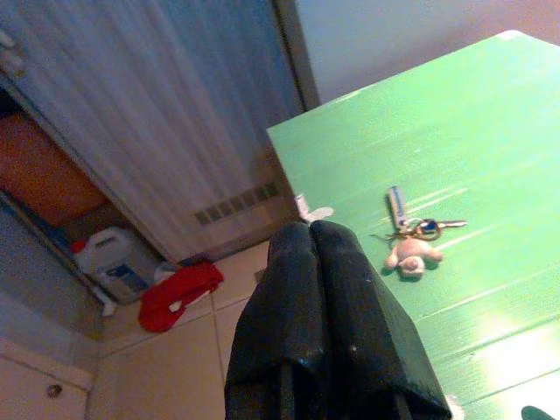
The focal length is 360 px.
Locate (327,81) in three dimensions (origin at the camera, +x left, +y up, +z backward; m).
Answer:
(-0.078, 0.222, -0.621)

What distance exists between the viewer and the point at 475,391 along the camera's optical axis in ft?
0.870

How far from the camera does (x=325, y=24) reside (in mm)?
556

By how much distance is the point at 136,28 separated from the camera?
2.035ft

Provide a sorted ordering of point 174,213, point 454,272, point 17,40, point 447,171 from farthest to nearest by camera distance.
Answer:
point 174,213 > point 17,40 > point 447,171 > point 454,272

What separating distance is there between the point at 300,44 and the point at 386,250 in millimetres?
376

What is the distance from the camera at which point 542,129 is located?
42.0cm

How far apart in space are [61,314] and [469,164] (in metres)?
0.956

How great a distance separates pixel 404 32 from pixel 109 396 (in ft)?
3.340

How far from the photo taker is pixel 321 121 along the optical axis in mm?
571

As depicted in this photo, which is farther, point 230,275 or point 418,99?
point 230,275

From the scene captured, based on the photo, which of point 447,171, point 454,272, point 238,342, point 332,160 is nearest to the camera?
point 238,342

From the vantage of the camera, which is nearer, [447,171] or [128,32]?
[447,171]

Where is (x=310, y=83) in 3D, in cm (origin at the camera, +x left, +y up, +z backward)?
(-4.8, 21.8, -61.9)

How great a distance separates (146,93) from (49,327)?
598 millimetres

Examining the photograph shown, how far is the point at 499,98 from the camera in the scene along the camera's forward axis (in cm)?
48.3

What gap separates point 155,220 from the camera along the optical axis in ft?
2.920

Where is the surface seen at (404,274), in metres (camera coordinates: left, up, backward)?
(-0.116, -0.062, -0.339)

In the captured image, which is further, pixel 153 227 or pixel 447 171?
pixel 153 227

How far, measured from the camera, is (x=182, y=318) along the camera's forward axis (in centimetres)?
96.6

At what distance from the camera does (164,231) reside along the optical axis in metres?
0.917

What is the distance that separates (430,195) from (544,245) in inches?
4.55

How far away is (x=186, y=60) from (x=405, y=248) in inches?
21.66
